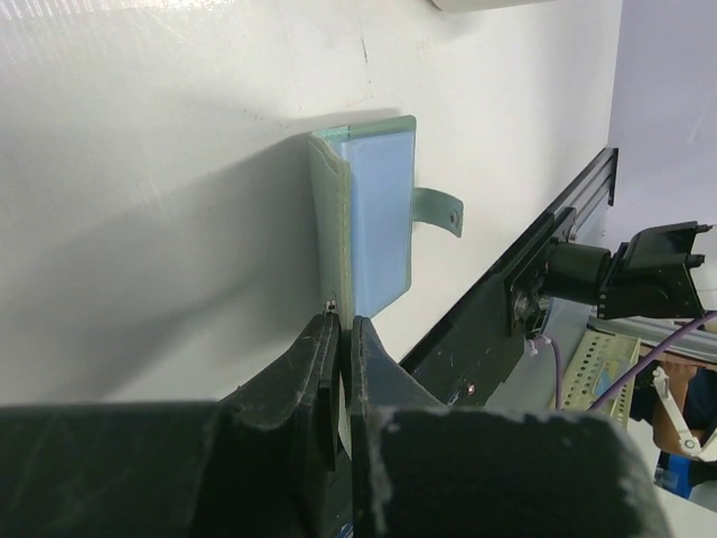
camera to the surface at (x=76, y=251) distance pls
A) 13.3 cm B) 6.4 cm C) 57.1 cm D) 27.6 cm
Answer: A
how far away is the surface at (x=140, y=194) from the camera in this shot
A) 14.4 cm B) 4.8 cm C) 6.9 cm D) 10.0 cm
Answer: A
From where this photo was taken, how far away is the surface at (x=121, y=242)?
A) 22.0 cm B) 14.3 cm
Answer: B
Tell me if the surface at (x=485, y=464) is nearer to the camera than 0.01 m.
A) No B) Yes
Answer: A
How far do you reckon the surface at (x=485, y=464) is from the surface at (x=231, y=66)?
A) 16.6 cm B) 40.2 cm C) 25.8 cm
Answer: A
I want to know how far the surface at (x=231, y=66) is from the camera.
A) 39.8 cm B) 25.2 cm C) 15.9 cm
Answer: C
